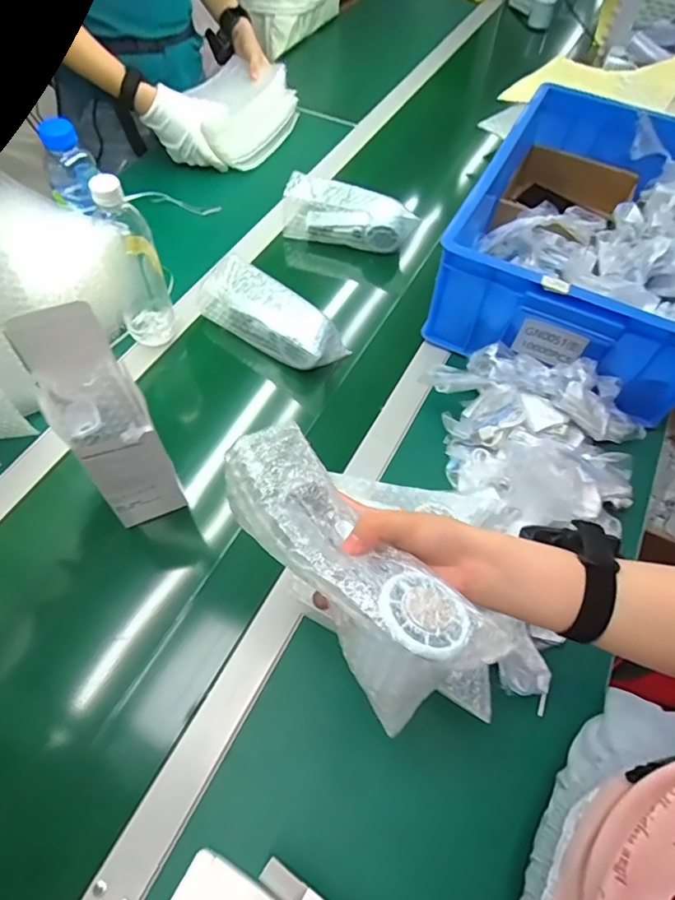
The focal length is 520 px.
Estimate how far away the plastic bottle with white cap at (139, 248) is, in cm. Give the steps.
Endpoints: (106, 173), (159, 346)
Real size ≈ 22.8 cm
Size in the image = √((159 − 106)² + (346 − 173)²) = 181 px
Depth = focal length × real size / size in the image = 520 × 22.8 / 181 = 65.5 cm
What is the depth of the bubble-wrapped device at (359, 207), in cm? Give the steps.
Endpoints: (283, 194), (418, 224)
Real size ≈ 22.1 cm
Size in the image = √((418 − 283)² + (224 − 194)²) = 138 px
Depth = focal length × real size / size in the image = 520 × 22.1 / 138 = 83.3 cm
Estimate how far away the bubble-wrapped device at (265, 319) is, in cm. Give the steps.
Endpoints: (206, 276), (339, 360)
Real size ≈ 21.4 cm
Size in the image = √((339 − 206)² + (360 − 276)²) = 157 px
Depth = focal length × real size / size in the image = 520 × 21.4 / 157 = 70.9 cm
